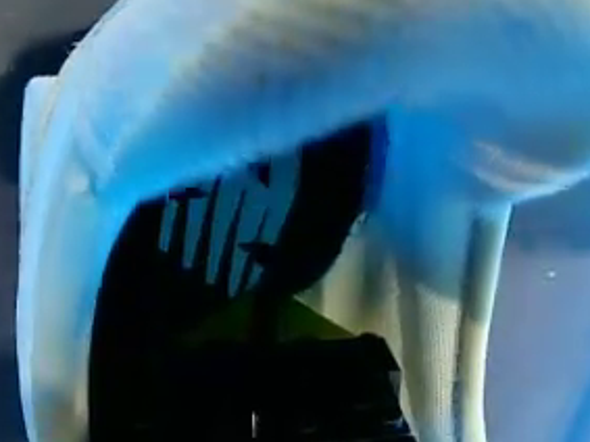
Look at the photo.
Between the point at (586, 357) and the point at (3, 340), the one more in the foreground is the point at (3, 340).
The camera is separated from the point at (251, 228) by 11.3 centimeters.
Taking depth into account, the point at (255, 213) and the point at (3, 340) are 8.9 centimeters apart.
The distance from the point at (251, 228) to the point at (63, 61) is 7.1 centimeters.
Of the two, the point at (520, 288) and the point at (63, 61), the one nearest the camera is the point at (63, 61).
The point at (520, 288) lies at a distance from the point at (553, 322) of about 6.2 centimeters.
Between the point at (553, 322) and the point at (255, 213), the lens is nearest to the point at (255, 213).
